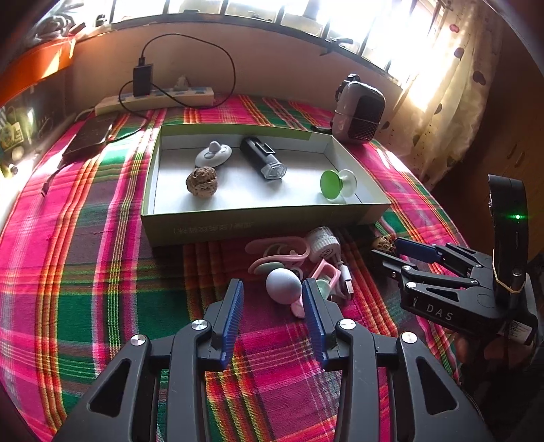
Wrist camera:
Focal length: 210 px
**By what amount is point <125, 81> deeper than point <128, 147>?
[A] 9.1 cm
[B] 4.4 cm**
A

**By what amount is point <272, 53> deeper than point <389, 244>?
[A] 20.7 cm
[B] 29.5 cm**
A

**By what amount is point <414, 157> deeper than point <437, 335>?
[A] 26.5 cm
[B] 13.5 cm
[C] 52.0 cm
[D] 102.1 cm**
C

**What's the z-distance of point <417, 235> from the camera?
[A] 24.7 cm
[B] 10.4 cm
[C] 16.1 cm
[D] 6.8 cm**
A

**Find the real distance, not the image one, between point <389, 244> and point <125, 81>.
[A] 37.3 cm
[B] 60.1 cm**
B

